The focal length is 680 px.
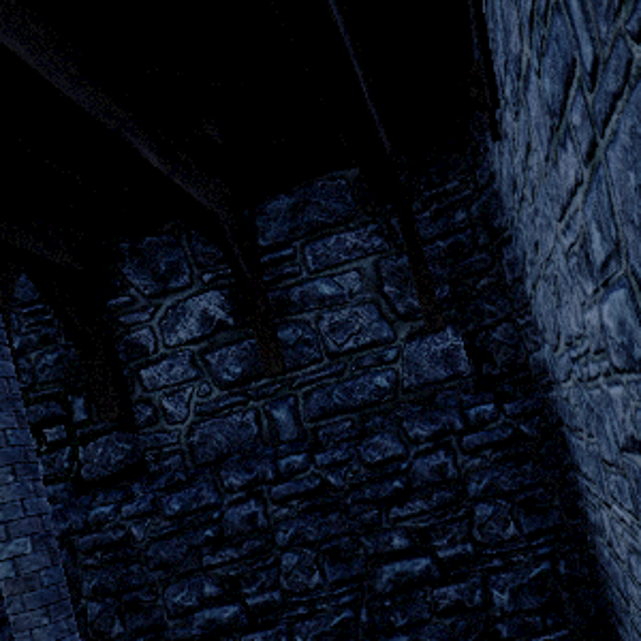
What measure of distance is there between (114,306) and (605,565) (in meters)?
6.38

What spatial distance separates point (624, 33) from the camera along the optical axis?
2.12 m

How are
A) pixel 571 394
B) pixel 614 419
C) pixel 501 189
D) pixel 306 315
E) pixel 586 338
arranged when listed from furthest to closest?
pixel 306 315 → pixel 501 189 → pixel 571 394 → pixel 586 338 → pixel 614 419

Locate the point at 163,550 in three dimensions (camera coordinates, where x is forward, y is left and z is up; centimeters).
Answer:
(779, 174, -264)

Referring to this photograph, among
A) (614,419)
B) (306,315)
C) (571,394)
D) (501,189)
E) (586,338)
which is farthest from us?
(306,315)

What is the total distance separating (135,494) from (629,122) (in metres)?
7.37

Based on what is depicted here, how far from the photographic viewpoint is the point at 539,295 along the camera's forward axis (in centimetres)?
598

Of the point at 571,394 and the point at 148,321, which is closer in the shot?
the point at 571,394

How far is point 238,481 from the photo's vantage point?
787cm

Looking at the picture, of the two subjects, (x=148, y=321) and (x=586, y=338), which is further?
(x=148, y=321)

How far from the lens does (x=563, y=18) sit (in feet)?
9.42

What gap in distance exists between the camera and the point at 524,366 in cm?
744

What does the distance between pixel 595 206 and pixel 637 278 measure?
58 centimetres

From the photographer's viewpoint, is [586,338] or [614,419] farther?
[586,338]

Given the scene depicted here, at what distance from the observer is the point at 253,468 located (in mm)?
7943

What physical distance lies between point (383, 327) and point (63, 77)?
13.0 ft

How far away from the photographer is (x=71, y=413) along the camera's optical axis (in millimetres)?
8937

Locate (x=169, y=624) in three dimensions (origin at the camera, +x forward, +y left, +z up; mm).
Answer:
(7585, 1674, -3451)

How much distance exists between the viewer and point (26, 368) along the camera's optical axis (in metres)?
9.19

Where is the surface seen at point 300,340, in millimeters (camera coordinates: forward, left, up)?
(8234, 186, -297)

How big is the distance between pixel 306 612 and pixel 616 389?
197 inches

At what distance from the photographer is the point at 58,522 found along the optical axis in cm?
851

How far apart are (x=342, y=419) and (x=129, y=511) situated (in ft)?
8.81
